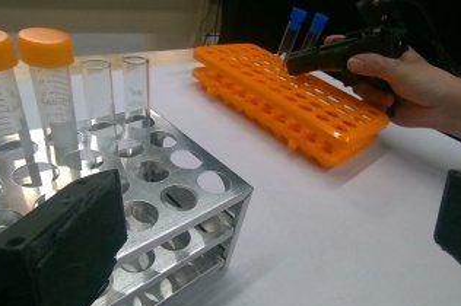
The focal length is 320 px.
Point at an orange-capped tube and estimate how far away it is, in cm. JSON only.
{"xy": [45, 44], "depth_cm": 13.3}
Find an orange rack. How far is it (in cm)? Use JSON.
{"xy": [327, 126], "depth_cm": 32.6}
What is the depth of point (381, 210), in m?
0.317
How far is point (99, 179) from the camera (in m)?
0.081
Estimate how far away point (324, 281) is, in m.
0.232
